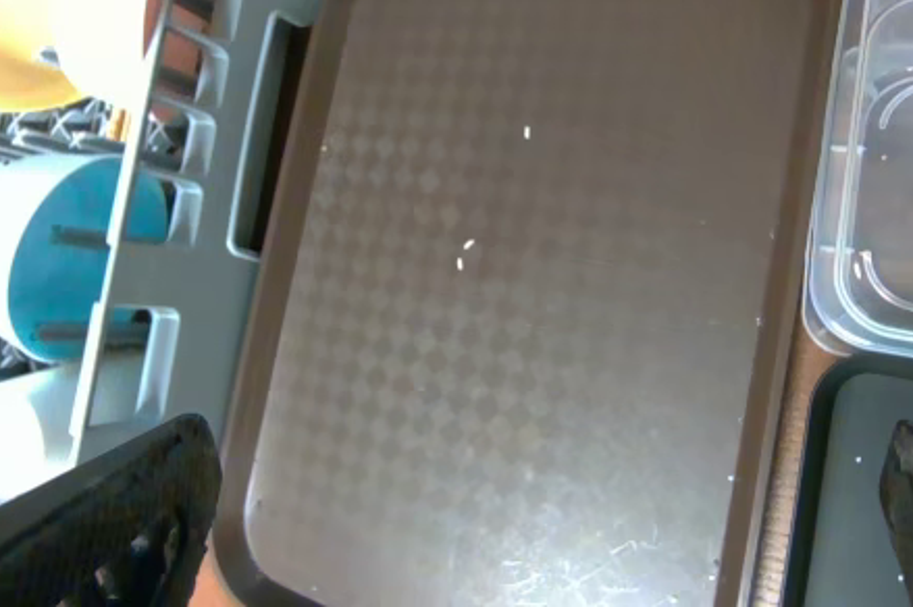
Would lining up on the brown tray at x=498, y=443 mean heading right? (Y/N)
N.
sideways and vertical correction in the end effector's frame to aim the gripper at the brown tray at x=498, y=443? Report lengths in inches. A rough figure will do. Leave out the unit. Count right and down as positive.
[-1, 7]
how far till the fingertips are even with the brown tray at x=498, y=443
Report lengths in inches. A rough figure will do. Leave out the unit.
8
